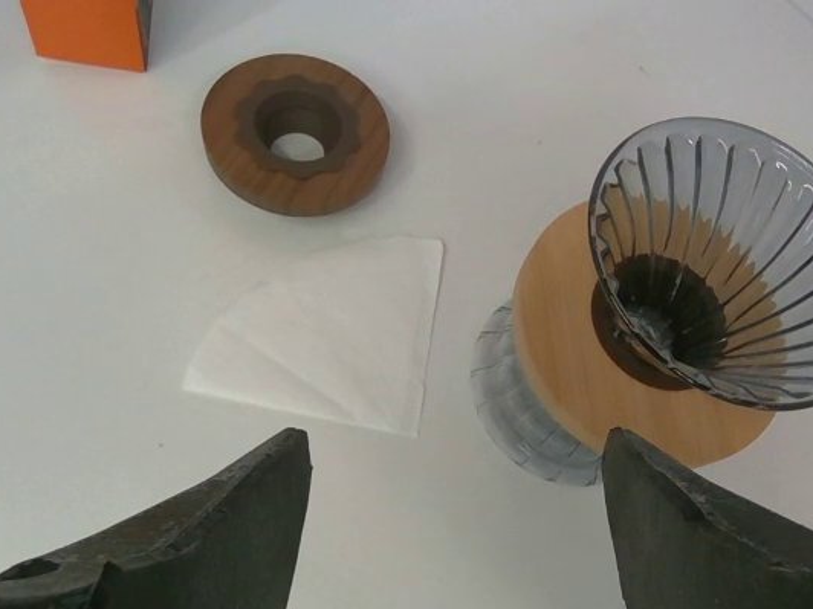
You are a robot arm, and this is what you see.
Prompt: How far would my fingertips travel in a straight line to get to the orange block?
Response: Close to 335 millimeters.

